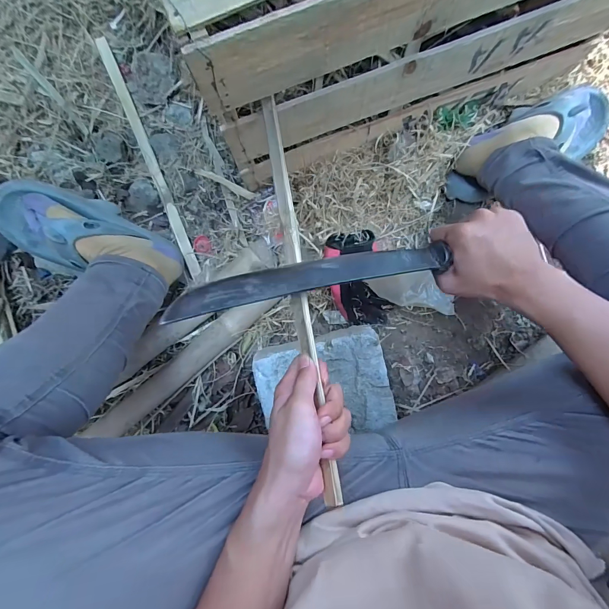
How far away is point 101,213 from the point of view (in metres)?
0.543

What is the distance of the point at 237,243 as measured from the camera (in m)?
0.610

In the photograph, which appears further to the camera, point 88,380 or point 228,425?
point 228,425

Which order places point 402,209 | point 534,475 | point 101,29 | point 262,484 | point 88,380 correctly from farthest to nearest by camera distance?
point 101,29 > point 402,209 > point 88,380 > point 534,475 > point 262,484

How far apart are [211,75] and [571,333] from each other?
1.359 feet

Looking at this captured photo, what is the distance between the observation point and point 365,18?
31.8 centimetres

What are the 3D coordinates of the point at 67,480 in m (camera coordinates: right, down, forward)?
(-0.178, 0.133, 0.254)

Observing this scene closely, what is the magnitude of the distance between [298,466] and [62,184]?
688 millimetres

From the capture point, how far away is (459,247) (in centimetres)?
34.3

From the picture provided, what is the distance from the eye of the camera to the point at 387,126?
548 mm

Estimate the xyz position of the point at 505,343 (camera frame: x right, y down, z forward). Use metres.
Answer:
(0.354, 0.069, 0.592)

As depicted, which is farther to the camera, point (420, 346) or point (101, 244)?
point (420, 346)

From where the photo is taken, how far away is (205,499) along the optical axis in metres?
0.287

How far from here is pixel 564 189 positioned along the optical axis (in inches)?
17.75

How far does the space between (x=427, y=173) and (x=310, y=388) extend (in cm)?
44.9

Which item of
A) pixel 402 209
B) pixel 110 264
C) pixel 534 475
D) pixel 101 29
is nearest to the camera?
pixel 534 475

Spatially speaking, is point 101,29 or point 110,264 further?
point 101,29

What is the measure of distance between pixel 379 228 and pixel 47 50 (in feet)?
2.300

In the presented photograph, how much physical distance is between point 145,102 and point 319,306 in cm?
51.3

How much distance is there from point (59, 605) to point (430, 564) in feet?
0.891

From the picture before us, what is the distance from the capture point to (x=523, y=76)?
54.6cm

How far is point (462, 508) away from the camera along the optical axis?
0.296 meters

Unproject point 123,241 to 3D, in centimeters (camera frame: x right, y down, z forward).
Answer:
(-28.5, -9.8, 52.9)
